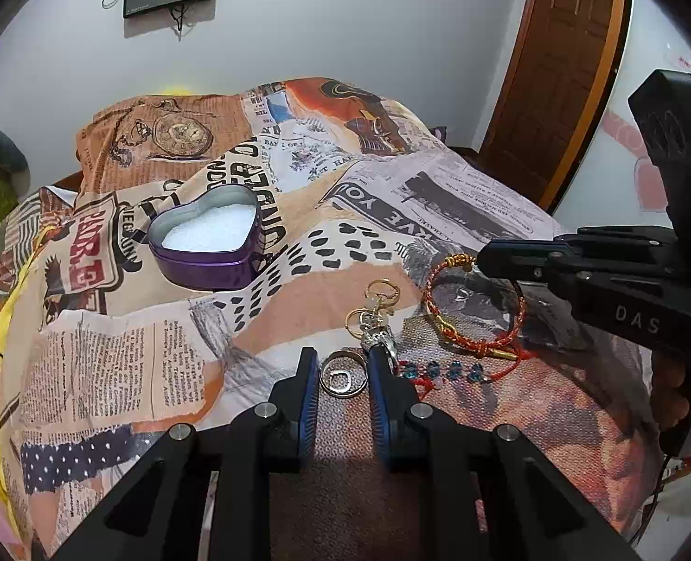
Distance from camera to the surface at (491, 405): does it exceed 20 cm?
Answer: no
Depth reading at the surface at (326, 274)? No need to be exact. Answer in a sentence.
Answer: The surface at (326, 274) appears at a camera distance of 16 cm.
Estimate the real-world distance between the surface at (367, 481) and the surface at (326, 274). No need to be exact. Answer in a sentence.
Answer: In the real scene, the surface at (367, 481) and the surface at (326, 274) are separated by 11 cm, point to point.
